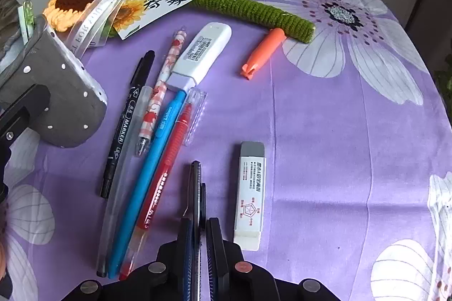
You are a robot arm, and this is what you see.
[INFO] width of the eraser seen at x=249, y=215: 16 millimeters
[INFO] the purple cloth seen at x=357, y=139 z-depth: 128 millimeters
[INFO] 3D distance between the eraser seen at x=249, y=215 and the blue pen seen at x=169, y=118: 85 millimeters
